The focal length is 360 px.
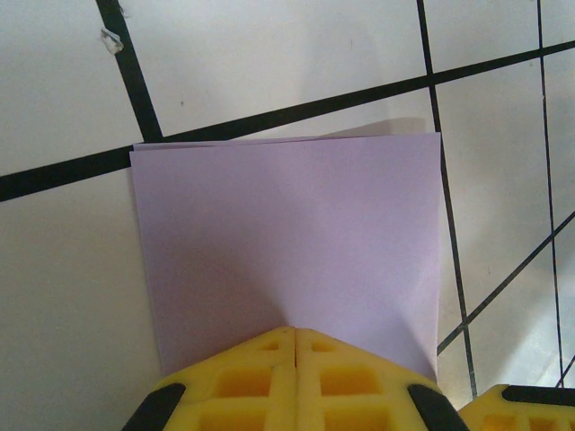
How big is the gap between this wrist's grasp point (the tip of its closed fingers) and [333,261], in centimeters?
2.6

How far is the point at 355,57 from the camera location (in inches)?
4.03

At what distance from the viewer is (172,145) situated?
7.4 centimetres

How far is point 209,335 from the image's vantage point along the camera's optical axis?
0.081 meters

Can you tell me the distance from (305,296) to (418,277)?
0.052 meters

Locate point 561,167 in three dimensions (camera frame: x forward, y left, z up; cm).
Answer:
(20.5, -16.1, 2.9)

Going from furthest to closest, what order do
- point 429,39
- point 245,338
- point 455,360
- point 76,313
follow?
point 455,360 → point 429,39 → point 245,338 → point 76,313

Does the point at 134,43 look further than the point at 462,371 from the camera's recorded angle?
No

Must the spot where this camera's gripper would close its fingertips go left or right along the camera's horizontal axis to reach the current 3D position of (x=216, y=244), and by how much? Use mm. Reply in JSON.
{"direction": "left", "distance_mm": 17}

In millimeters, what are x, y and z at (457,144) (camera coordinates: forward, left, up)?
(137, -67, 29)

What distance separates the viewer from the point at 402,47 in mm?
114

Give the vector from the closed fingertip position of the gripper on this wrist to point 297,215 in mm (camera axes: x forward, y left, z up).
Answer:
(0, -2, 35)

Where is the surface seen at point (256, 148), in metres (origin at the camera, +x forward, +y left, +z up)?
(0.085, 0.007, 0.017)

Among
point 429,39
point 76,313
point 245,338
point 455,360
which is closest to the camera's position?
point 76,313

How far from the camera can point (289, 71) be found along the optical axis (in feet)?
0.294

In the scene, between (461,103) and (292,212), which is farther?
(461,103)

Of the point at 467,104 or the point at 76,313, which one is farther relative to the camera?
the point at 467,104

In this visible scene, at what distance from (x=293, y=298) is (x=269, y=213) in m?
0.024

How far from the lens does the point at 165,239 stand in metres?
0.074

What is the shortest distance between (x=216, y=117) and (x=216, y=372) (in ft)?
0.175

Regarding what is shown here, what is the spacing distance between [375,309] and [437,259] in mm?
38

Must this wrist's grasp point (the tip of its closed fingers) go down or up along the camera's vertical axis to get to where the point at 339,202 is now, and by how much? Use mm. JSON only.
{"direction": "up", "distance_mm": 38}

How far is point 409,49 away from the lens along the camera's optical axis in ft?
0.383

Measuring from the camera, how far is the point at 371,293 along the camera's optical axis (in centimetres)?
11.3

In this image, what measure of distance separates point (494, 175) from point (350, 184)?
3.56 inches

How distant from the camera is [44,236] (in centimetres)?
6.2

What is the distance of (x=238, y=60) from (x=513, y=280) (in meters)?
0.170
